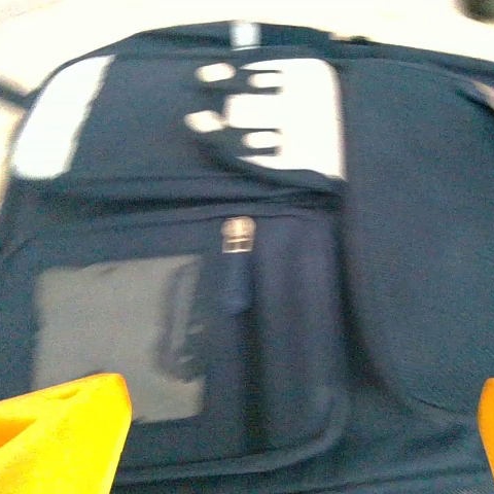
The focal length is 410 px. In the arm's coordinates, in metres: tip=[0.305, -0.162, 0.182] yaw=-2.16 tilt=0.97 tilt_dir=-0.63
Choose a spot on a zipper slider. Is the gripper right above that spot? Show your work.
Zipper slider: pixel (238, 231)
Where the gripper would land: (293, 431)
Error right in the picture ≈ -0.029 m
Error up in the picture ≈ 0.096 m
Picture right, in the arm's axes = (cos(yaw), sin(yaw)) = (cos(-2.16), sin(-2.16)) = (-0.556, -0.831)
Picture up, in the arm's axes = (-sin(yaw), cos(yaw)) = (0.831, -0.556)
Move = error right × picture right + error up × picture up = -0.029 × (-0.556, -0.831) + 0.096 × (0.831, -0.556) = (0.096, -0.029) m
Target = tip + move = (0.305, -0.162) + (0.096, -0.029) = (0.401, -0.191) m
Distance to move = √(0.096² + (-0.029)²) = 0.100 m
Lined up (within 0.02 m)? 0.100 ≥ 0.02, so no
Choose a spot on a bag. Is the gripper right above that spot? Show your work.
Bag: pixel (311, 234)
Where the gripper would land: (293, 431)
Error right in the picture ≈ 0.008 m
Error up in the picture ≈ 0.093 m
Picture right, in the arm's axes = (cos(yaw), sin(yaw)) = (cos(-2.16), sin(-2.16)) = (-0.556, -0.831)
Picture up, in the arm's axes = (-sin(yaw), cos(yaw)) = (0.831, -0.556)
Move = error right × picture right + error up × picture up = 0.008 × (-0.556, -0.831) + 0.093 × (0.831, -0.556) = (0.073, -0.058) m
Target = tip + move = (0.305, -0.162) + (0.073, -0.058) = (0.378, -0.220) m
Distance to move = √(0.073² + (-0.058)²) = 0.093 m
Lined up (within 0.02 m)? 0.093 ≥ 0.02, so no
